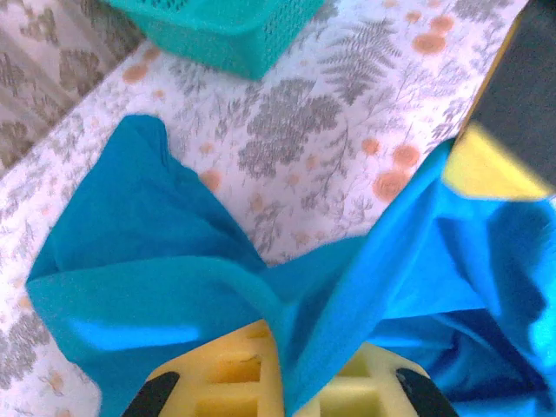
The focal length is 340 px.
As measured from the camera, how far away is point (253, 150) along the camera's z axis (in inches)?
15.56

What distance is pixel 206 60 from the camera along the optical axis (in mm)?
445

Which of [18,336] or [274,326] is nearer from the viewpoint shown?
[274,326]

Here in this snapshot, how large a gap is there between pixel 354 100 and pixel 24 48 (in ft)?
1.349

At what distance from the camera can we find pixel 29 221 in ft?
1.323

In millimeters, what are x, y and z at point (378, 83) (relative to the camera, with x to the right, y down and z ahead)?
(119, -153, 410)

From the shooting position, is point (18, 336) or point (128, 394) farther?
point (18, 336)

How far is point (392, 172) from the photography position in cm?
35.3

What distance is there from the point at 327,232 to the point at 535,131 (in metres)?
0.240

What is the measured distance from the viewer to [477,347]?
266 mm

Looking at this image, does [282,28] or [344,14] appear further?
[344,14]

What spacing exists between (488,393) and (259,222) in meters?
0.239

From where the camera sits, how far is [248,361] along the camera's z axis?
0.237 feet

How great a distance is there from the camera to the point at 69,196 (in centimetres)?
41.0

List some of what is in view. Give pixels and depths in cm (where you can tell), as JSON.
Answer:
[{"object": "basket", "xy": [226, 26], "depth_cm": 34.0}, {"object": "cloth", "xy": [174, 269]}]

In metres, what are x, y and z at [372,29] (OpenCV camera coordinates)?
(0.124, -0.244, 0.456)

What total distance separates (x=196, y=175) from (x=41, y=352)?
232 mm

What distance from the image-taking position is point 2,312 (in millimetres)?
354
